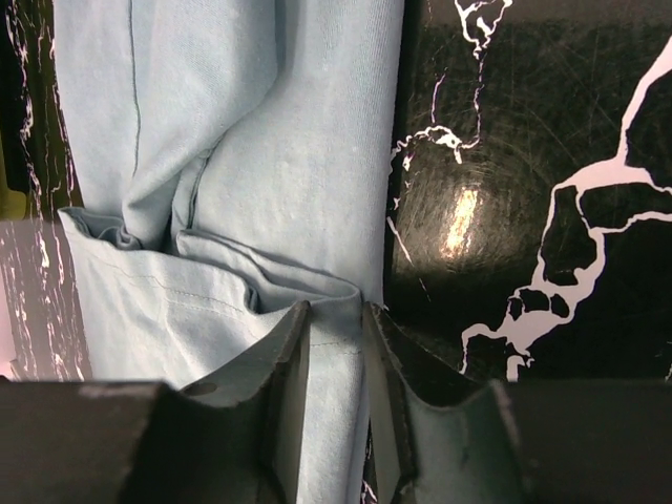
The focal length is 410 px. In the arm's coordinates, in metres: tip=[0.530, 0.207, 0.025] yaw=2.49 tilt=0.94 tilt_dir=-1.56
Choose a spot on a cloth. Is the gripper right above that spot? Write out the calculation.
Cloth: pixel (229, 121)
Going straight down, the gripper lands at: (343, 307)
Error right in the image ~ -0.058 m
Error up in the image ~ 0.071 m
Image right, in the arm's axes = (cos(yaw), sin(yaw)) = (cos(2.49), sin(2.49)) = (-0.795, 0.606)
Image up, in the arm's axes = (-sin(yaw), cos(yaw)) = (-0.606, -0.795)
Move = error right * image right + error up * image up = -0.058 * (-0.795, 0.606) + 0.071 * (-0.606, -0.795) = (0.003, -0.092) m
New position = tip + move = (0.530, 0.207) + (0.003, -0.092) = (0.533, 0.115) m
Distance to move = sqrt(0.003**2 + (-0.092)**2) = 0.092 m
Lined up (within 0.02 m)? 0.092 >= 0.02, so no
